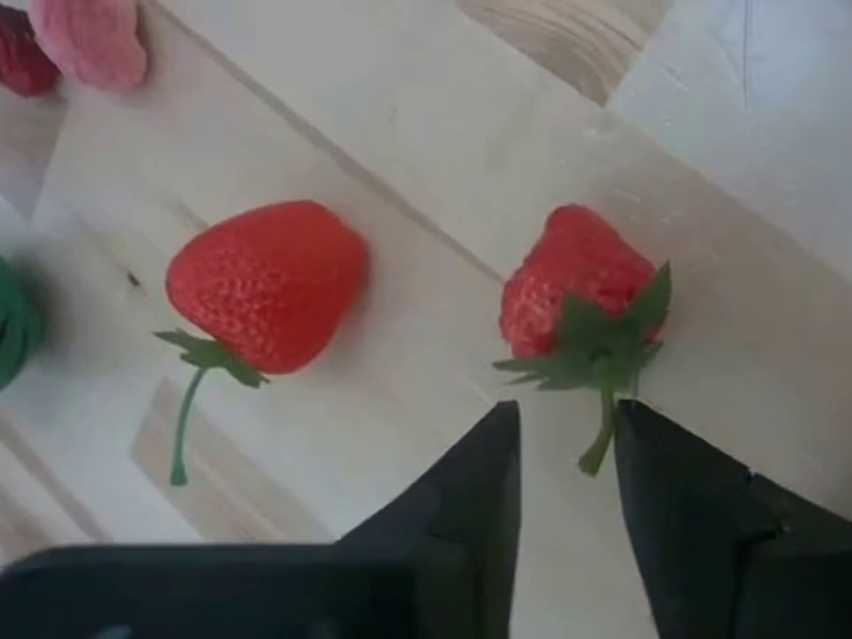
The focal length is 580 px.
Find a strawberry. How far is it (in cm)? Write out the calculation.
Location: (265, 284)
Edges: (172, 262), (279, 374)
Apparent size = √((279 − 172)² + (374 − 262)²) = 155 px
Physical size ≈ 3.5 cm
Distance = focal length × physical size ÷ apparent size = 580 × 3.5 ÷ 155 = 13.1 cm
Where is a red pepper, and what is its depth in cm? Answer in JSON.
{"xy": [11, 63], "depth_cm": 16.9}
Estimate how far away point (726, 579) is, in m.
0.06
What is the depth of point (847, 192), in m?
0.11
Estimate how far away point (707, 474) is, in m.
0.07
